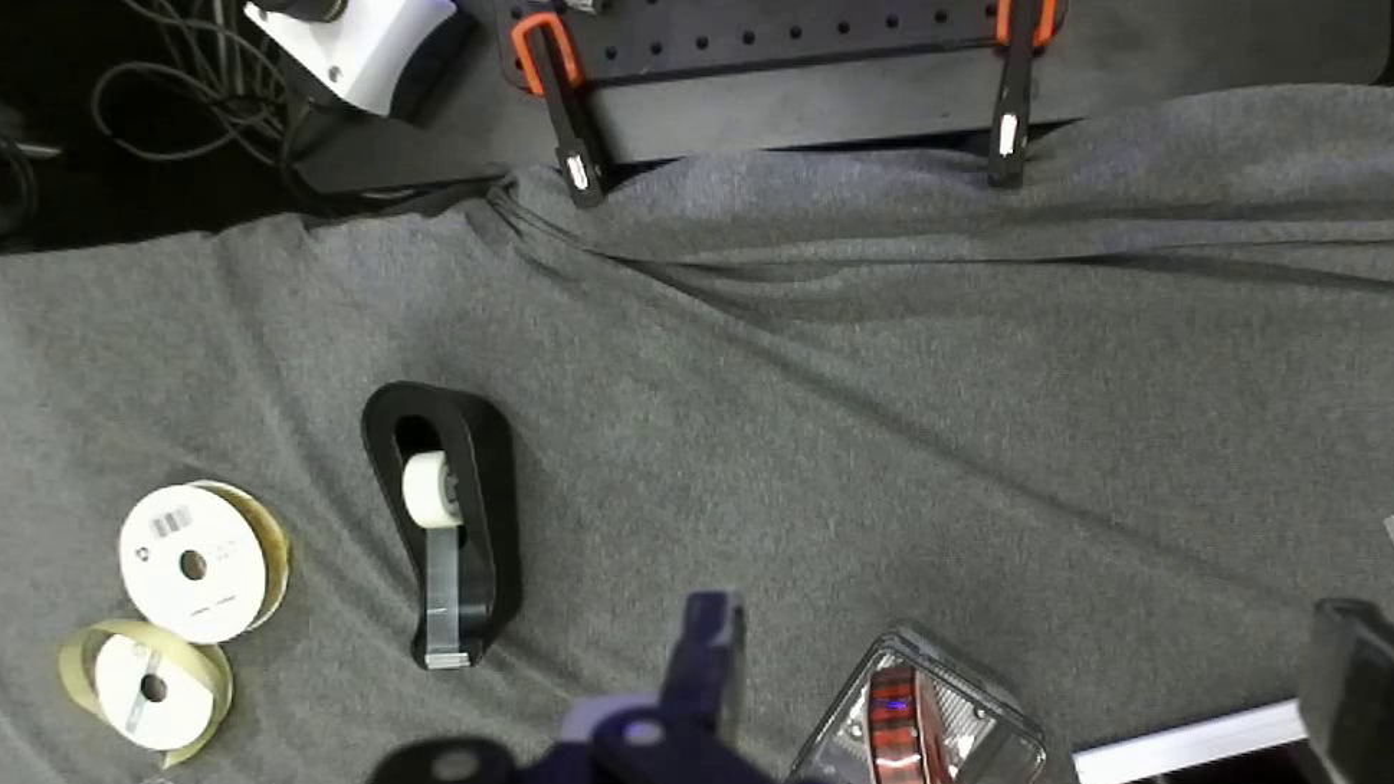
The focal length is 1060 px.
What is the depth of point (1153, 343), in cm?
57.3
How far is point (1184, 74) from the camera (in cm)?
54.8
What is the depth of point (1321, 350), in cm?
56.4
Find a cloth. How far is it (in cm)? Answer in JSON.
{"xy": [1033, 419], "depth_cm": 59.0}
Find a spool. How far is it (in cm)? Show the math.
Pixel: (202, 541)
Opposite edges: (123, 578), (288, 546)
Apparent size = sqrt((288 - 123)^2 + (578 - 546)^2) = 168 px
Physical size: about 11.0 cm
Distance from the camera = focal length * physical size / apparent size = 1060 * 11.0 / 168 = 69.4 cm
